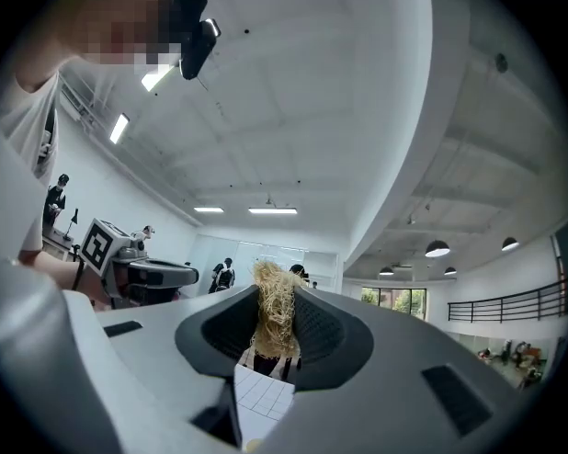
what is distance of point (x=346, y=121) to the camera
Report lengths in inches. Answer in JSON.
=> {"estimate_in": 72.4}
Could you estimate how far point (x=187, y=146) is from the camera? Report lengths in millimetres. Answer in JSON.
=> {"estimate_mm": 2876}
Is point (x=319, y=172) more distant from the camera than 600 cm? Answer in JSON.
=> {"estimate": false}
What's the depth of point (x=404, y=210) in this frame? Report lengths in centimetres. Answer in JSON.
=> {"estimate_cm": 300.2}
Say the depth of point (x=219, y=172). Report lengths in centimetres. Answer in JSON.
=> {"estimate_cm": 360.5}
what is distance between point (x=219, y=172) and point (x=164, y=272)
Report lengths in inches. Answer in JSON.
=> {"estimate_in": 164.2}
